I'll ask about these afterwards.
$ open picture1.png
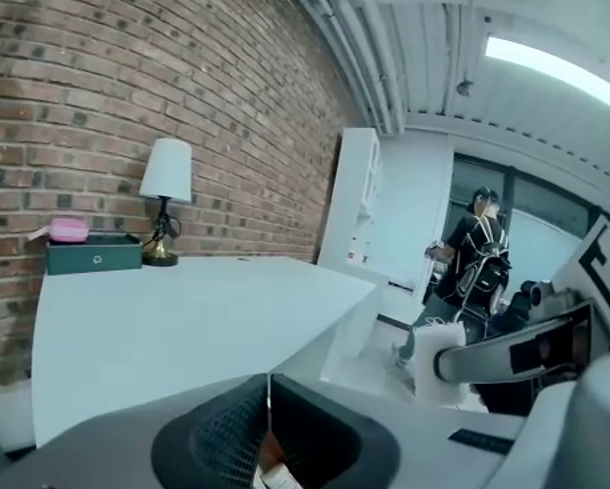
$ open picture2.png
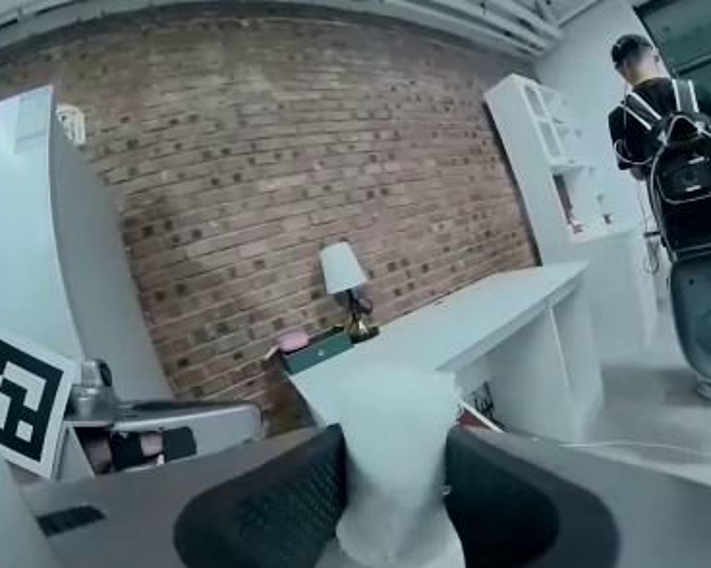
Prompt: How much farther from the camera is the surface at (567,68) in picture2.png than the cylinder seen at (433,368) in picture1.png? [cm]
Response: 192.6

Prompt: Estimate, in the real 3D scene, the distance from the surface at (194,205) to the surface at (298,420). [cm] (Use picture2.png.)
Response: 95.1

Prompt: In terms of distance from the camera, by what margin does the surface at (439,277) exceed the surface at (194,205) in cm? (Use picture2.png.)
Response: 45.0

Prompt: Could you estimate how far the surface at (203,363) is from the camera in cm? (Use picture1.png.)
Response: 21.3

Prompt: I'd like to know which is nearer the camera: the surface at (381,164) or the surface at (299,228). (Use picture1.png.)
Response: surface at (299,228)

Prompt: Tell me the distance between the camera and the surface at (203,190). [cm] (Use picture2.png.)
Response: 108.8

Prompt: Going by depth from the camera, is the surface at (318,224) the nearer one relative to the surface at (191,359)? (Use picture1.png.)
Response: no

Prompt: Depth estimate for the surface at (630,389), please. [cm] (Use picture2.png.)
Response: 114.0

